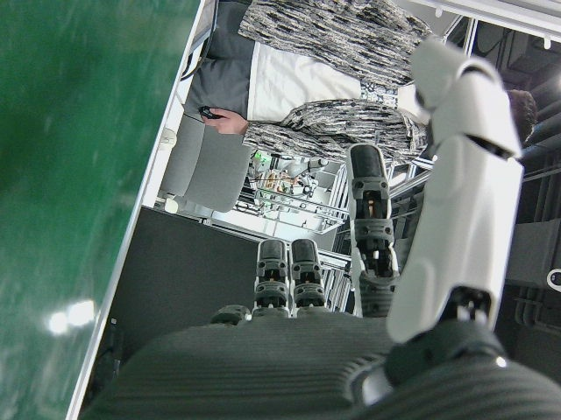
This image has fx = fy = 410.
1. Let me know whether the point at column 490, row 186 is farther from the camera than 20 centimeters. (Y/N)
N
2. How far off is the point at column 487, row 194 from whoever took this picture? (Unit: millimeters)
~91 millimeters
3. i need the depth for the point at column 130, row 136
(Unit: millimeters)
~231 millimeters
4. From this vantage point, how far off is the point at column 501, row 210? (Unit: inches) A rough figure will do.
~4 inches
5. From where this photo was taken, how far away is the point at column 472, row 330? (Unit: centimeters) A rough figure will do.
~8 centimeters
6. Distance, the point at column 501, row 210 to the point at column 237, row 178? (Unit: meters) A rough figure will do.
~1.83 meters
